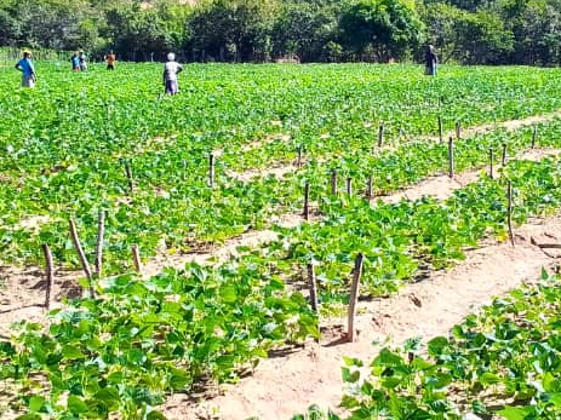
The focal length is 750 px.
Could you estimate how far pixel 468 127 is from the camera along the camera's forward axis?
2162cm

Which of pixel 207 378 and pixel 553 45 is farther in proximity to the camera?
pixel 553 45

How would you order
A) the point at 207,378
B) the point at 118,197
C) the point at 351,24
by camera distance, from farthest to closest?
the point at 351,24 > the point at 118,197 > the point at 207,378

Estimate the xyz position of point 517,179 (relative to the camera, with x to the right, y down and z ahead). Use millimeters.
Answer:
(3844, -502, 12201)

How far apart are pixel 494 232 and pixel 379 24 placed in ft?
183

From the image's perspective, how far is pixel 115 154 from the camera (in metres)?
16.2

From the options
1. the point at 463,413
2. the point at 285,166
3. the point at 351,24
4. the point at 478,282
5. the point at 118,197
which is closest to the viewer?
the point at 463,413

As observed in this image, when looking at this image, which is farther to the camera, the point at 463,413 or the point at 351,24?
the point at 351,24

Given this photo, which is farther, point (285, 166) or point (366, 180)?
point (285, 166)

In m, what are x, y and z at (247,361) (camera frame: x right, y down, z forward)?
(-0.28, 1.29, 6.50)

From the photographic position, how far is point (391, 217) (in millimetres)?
9803

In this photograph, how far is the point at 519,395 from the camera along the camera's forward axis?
5.56m

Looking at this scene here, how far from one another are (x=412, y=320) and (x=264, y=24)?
6142 cm

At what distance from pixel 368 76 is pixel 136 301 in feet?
112

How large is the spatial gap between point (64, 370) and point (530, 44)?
224ft

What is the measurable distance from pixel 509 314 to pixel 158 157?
27.7 ft

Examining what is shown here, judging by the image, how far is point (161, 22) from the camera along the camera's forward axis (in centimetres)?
6882

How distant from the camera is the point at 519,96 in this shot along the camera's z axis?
93.6ft

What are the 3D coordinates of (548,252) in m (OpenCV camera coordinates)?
(3.50, 0.54, 9.89)

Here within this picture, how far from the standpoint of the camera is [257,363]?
257 inches

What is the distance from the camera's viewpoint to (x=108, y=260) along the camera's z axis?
8906mm

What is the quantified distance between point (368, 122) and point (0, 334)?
15.4m

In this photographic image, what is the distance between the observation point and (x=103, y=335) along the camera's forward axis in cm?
687
